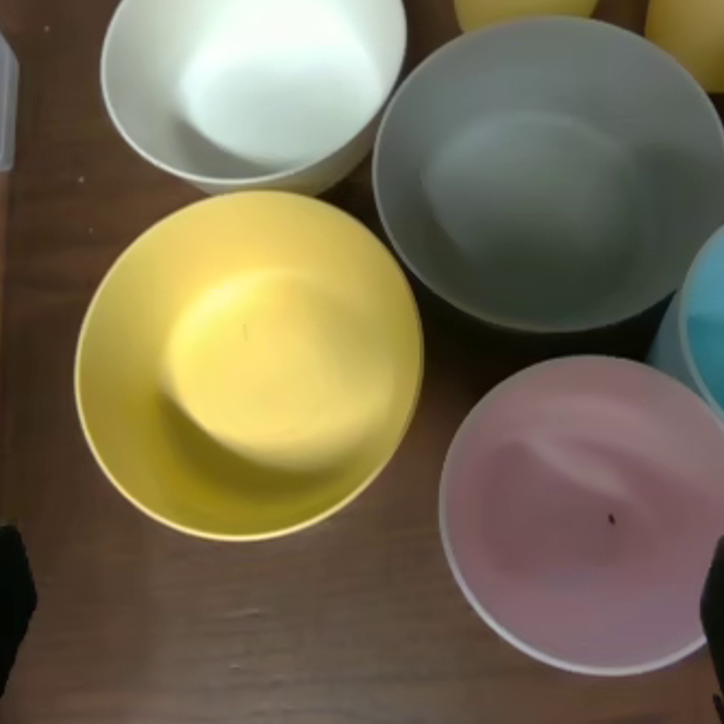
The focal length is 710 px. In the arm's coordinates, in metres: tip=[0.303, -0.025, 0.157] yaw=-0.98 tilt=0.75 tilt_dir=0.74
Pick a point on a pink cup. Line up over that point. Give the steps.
Pink cup: at (596, 483)
Where the gripper would land: (420, 567)
Gap right in the image ≈ 0.063 m
Gap up in the image ≈ 0.029 m
Image right, in the arm's axes = (cos(yaw), sin(yaw)) = (cos(-0.98), sin(-0.98)) = (0.557, -0.830)
Image up, in the arm's axes = (-sin(yaw), cos(yaw)) = (0.830, 0.557)
Move = gap right × image right + gap up × image up = 0.063 × (0.557, -0.830) + 0.029 × (0.830, 0.557) = (0.059, -0.036) m
Goal = tip + move = (0.303, -0.025) + (0.059, -0.036) = (0.362, -0.061) m
Length of the move = √(0.059² + (-0.036)²) = 0.069 m
Lined up before the move (within 0.02 m)? 0.069 ≥ 0.02, so no
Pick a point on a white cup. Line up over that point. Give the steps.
White cup: at (255, 46)
Where the gripper would land: (420, 567)
Gap right in the image ≈ -0.070 m
Gap up in the image ≈ 0.221 m
Image right, in the arm's axes = (cos(yaw), sin(yaw)) = (cos(-0.98), sin(-0.98)) = (0.557, -0.830)
Image up, in the arm's axes = (-sin(yaw), cos(yaw)) = (0.830, 0.557)
Move = gap right × image right + gap up × image up = -0.070 × (0.557, -0.830) + 0.221 × (0.830, 0.557) = (0.144, 0.181) m
Goal = tip + move = (0.303, -0.025) + (0.144, 0.181) = (0.447, 0.156) m
Length of the move = √(0.144² + 0.181²) = 0.231 m
Lined up before the move (within 0.02 m)? 0.231 ≥ 0.02, so no
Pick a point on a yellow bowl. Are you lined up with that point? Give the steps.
Yellow bowl: at (248, 364)
Where the gripper would land: (420, 567)
Gap right in the image ≈ -0.066 m
Gap up in the image ≈ 0.076 m
Image right, in the arm's axes = (cos(yaw), sin(yaw)) = (cos(-0.98), sin(-0.98)) = (0.557, -0.830)
Image up, in the arm's axes = (-sin(yaw), cos(yaw)) = (0.830, 0.557)
Move = gap right × image right + gap up × image up = -0.066 × (0.557, -0.830) + 0.076 × (0.830, 0.557) = (0.026, 0.097) m
Goal = tip + move = (0.303, -0.025) + (0.026, 0.097) = (0.329, 0.072) m
Length of the move = √(0.026² + 0.097²) = 0.100 m
Lined up (within 0.02 m)? 0.100 ≥ 0.02, so no
